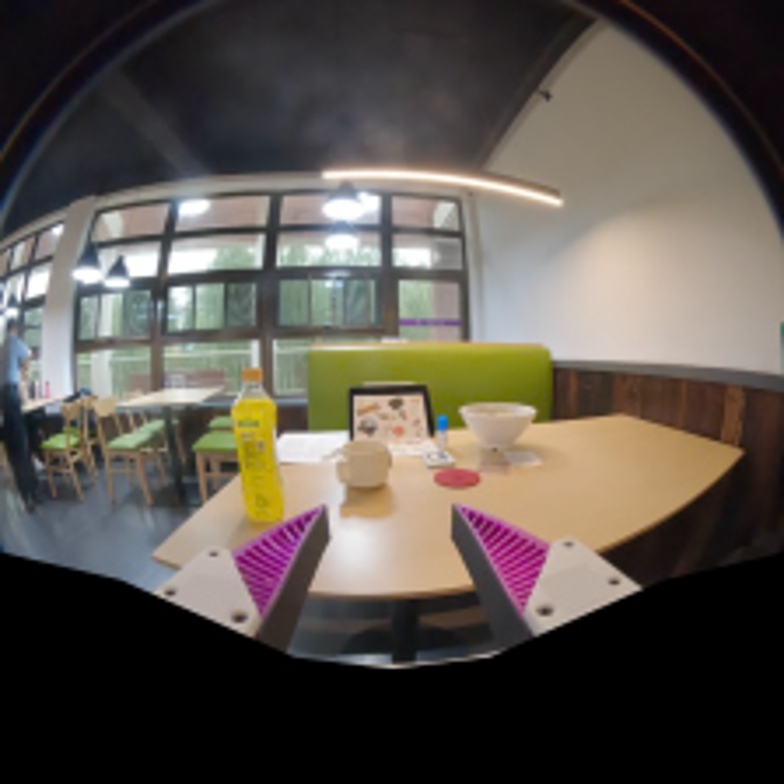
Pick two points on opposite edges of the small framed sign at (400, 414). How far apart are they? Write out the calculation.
Real span ≈ 24.4 cm
Edge pixels: (351, 414), (432, 414)
Apparent span = 432 - 351 = 81 px
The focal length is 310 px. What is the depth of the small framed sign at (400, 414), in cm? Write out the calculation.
Depth = focal length * real span / apparent span = 310 * 24.4 / 81 = 93.4 cm
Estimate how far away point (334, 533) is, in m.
0.373
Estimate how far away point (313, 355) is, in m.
1.472
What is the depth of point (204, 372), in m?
2.946
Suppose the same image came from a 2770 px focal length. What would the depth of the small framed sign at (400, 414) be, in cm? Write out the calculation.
Depth = focal length * real span / apparent span = 2770 * 24.4 / 81 = 834.4 cm
